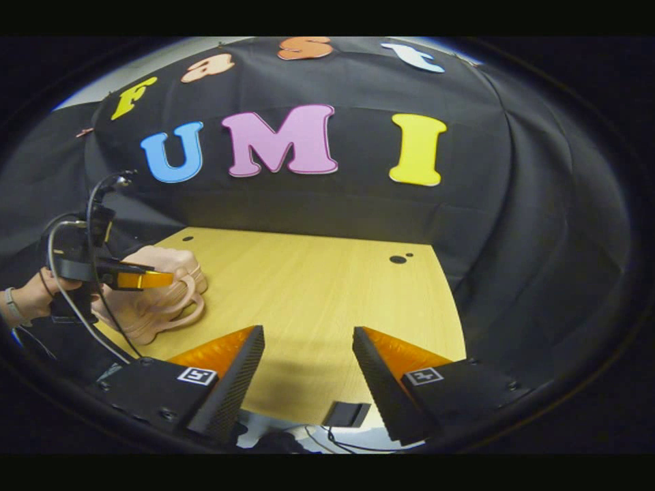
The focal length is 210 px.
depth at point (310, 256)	656 millimetres.
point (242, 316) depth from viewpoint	405 millimetres.
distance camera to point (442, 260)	746 millimetres.
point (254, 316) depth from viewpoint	409 millimetres.
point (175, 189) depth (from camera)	673 millimetres.
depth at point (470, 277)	707 millimetres.
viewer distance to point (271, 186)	662 millimetres.
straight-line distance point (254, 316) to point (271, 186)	481 millimetres.
